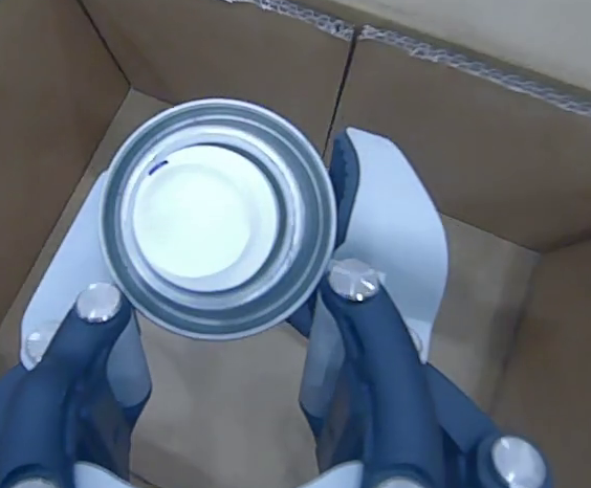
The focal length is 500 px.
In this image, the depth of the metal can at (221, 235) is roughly 91mm.
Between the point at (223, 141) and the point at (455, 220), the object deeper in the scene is the point at (455, 220).
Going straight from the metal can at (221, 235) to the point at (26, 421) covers 40mm.
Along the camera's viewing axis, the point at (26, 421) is 69mm out.
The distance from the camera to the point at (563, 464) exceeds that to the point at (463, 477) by 156mm.
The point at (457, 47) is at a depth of 173mm.
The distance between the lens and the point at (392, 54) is 191mm.
